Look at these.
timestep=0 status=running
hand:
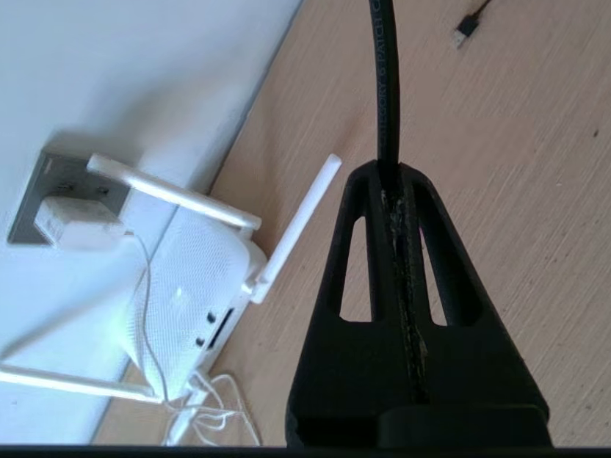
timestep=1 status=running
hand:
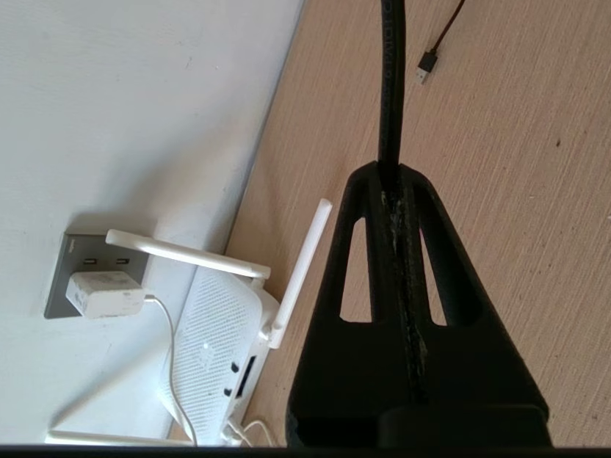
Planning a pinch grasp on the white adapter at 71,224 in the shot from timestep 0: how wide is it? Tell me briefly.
1.8 inches

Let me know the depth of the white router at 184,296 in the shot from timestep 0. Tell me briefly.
Looks like 19.0 inches.

